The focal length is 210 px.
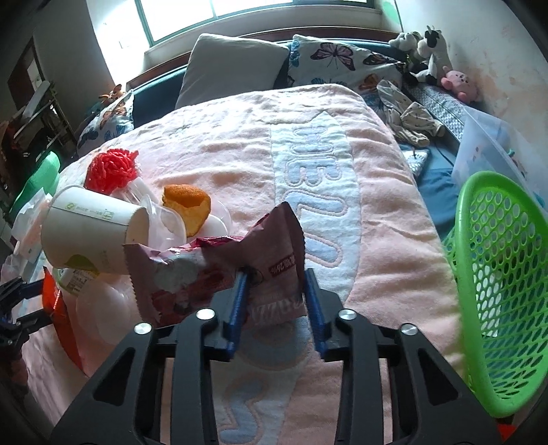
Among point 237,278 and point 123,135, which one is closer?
point 237,278

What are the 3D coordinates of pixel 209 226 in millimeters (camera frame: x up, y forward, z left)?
(-5, 184, 59)

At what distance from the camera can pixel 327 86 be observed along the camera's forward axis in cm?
33.2

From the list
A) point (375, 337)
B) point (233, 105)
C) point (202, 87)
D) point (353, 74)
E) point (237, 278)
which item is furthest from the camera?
point (202, 87)

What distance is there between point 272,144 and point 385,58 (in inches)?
40.55

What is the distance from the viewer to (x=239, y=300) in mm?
89

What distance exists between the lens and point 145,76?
108.7 cm

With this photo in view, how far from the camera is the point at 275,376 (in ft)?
0.344

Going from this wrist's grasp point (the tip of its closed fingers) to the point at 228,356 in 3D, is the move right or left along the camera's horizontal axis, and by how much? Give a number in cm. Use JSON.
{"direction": "left", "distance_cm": 1.8}

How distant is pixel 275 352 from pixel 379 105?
962 millimetres

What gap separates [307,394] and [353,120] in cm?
30.6

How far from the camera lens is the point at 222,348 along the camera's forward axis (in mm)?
61

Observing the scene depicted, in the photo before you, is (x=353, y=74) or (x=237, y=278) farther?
(x=353, y=74)

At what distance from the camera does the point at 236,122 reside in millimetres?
302

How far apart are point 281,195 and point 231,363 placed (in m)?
0.146

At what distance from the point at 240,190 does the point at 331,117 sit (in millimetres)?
176

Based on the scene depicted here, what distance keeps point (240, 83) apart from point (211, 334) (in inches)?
41.46

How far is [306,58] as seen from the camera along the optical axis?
0.770 metres

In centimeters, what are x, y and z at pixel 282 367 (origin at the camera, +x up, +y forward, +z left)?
(-9.1, 10.8, -0.4)

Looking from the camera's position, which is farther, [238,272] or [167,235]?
[167,235]

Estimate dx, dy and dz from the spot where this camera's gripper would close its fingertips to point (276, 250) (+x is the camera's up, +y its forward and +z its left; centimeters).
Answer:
(2.1, -2.1, 0.1)

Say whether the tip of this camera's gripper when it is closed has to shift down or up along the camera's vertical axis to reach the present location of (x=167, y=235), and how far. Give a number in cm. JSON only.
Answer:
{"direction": "up", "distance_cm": 2.7}

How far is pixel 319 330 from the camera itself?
7.3 centimetres

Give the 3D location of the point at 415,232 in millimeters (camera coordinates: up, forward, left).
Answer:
(-9, 142, -112)

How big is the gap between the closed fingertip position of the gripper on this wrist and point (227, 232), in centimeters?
6.9

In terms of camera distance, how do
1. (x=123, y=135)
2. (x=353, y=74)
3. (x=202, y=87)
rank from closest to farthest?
(x=123, y=135), (x=353, y=74), (x=202, y=87)

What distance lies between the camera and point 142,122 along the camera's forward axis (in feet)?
3.317
